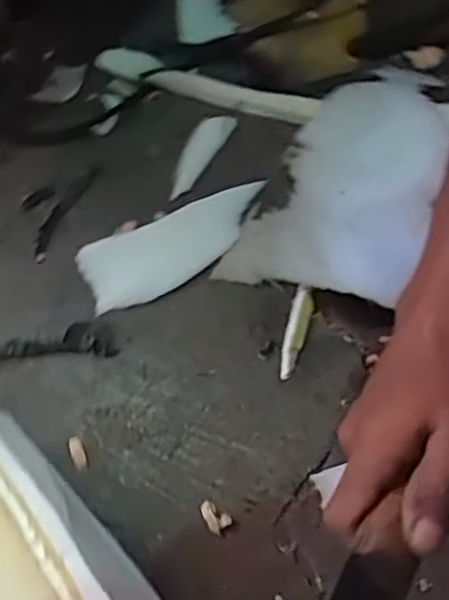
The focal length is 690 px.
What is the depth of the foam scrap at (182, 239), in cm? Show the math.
Opposite edges: (75, 261), (266, 183)
Real span ≈ 18.1 cm
Span in pixels = √((266 - 75)² + (261 - 183)²) = 206 px
Depth = focal length · real span / span in pixels = 690 · 18.1 / 206 = 60.6 cm
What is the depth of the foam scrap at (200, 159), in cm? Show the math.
Opposite edges: (233, 117), (169, 200)
Real span ≈ 9.9 cm
Span in pixels = √((233 - 169)² + (200 - 117)²) = 105 px
Depth = focal length · real span / span in pixels = 690 · 9.9 / 105 = 65.1 cm
